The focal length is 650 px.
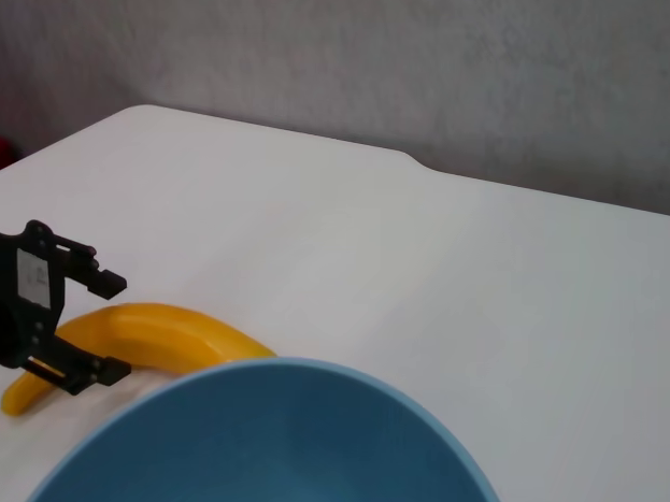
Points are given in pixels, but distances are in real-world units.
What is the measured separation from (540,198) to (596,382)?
208mm

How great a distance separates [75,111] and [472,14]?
0.676 metres

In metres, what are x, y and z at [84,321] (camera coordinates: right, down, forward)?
(-0.161, 0.046, 0.423)

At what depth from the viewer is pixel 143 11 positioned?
2.560ft

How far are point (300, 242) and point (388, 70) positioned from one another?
0.205 meters

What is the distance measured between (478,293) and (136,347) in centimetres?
23.0

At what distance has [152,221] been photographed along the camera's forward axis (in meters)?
0.589

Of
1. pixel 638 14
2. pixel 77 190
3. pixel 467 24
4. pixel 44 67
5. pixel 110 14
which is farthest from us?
pixel 44 67

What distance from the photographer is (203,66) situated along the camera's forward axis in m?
0.774

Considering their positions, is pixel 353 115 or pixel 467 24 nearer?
pixel 467 24

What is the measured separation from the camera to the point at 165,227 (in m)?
0.579

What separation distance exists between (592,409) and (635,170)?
0.250 metres

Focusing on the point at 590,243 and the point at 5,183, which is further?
the point at 5,183

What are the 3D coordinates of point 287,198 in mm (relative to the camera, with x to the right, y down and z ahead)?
(-43, -48, 597)

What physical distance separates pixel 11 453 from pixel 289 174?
0.348m

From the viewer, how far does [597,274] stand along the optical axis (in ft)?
1.485

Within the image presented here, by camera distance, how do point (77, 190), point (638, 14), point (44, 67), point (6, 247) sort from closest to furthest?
point (6, 247) < point (638, 14) < point (77, 190) < point (44, 67)

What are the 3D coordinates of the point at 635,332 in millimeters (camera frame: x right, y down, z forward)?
(185, 51, 403)

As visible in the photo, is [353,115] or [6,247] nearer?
[6,247]

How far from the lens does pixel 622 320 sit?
0.412m

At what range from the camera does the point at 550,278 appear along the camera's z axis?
1.494 ft

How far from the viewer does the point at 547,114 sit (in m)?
0.550

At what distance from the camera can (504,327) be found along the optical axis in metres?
0.421
